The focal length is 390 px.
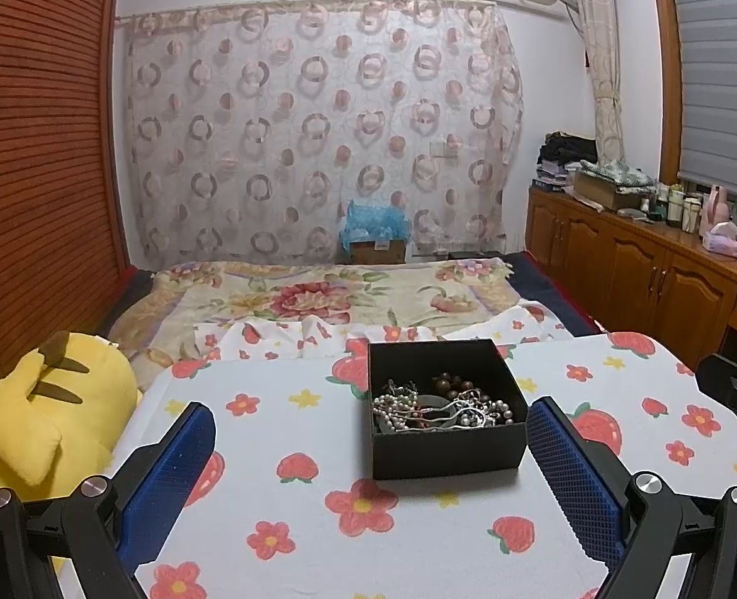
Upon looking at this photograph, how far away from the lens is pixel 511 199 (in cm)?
224.0

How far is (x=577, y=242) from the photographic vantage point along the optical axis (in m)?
1.812

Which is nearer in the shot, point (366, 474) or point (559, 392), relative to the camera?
point (366, 474)

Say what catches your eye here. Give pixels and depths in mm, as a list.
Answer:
- square black cardboard box (445,411): 349 mm
- strawberry-print white cloth (372,559): 226 mm

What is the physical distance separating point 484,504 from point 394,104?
209.6cm

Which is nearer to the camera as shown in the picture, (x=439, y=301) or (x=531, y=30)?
(x=439, y=301)

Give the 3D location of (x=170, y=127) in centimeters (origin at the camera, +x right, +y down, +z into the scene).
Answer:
(-110.5, -95.6, 180.5)

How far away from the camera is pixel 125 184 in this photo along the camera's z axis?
6.138ft

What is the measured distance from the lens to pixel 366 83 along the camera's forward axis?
1.885m

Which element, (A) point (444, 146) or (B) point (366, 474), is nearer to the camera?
(B) point (366, 474)

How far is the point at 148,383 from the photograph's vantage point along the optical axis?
29.16 inches

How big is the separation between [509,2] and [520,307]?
198.3cm

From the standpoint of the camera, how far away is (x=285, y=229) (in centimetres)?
215.4

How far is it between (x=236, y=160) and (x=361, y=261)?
89.5cm

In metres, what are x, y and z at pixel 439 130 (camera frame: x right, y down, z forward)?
(0.402, -0.956, 2.024)

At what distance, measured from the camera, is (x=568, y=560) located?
0.672 feet

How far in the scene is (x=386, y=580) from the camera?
21.0cm

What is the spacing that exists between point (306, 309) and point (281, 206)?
1.081 meters
